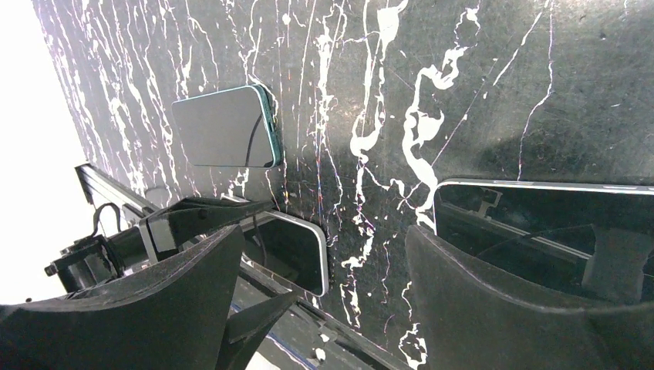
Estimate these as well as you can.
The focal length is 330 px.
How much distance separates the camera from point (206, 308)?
107 millimetres

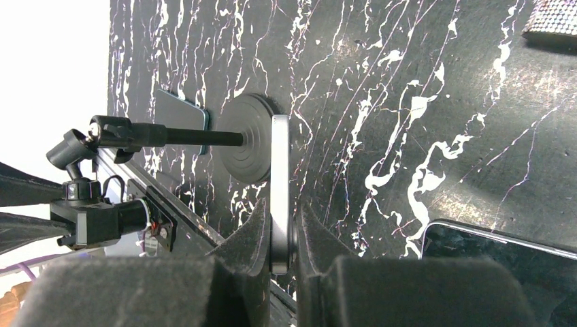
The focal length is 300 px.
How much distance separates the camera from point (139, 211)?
560 millimetres

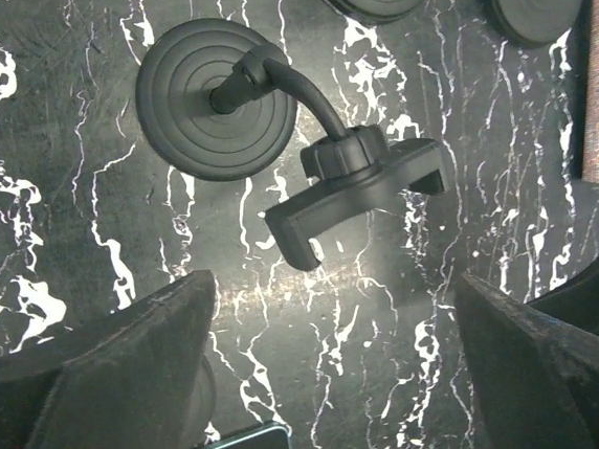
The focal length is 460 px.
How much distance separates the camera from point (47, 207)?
316 millimetres

